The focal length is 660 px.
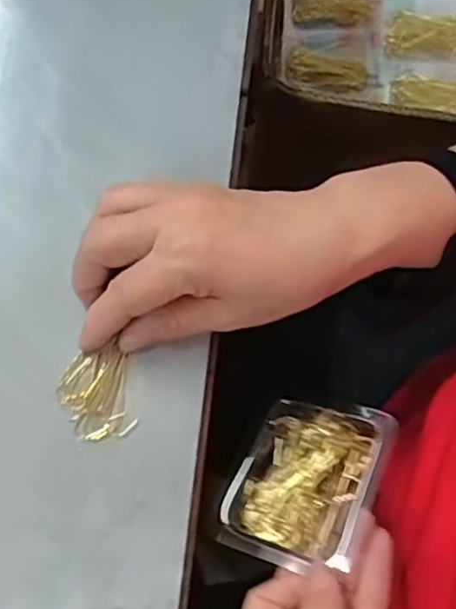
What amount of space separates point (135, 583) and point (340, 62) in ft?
1.68

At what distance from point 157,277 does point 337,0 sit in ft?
1.61

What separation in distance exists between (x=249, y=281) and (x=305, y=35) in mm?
445

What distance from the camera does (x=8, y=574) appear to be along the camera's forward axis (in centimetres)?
31.3

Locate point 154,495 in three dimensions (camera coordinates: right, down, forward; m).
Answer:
(-0.037, 0.094, 0.324)

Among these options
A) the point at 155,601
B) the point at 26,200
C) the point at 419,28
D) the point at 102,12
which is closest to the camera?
the point at 155,601

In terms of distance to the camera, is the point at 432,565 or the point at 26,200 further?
the point at 26,200

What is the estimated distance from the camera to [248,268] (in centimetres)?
29.4

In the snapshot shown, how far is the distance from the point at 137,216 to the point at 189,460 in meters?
0.12

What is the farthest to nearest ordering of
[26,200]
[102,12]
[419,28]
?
1. [419,28]
2. [102,12]
3. [26,200]

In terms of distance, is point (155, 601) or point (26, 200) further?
point (26, 200)

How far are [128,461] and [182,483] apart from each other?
2.9cm

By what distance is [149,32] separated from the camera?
403 millimetres

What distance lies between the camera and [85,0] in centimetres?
39.8

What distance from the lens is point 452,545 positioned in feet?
0.98

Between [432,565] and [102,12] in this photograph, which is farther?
[102,12]

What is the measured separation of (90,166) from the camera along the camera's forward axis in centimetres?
37.3

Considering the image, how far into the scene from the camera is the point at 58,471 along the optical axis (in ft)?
1.07

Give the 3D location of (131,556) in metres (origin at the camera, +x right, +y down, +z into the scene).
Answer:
(-0.047, 0.121, 0.315)

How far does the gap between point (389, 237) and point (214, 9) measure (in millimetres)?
190

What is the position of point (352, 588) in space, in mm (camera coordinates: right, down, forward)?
(58, 134, 309)

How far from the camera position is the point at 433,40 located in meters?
0.64

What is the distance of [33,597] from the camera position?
31.0 centimetres
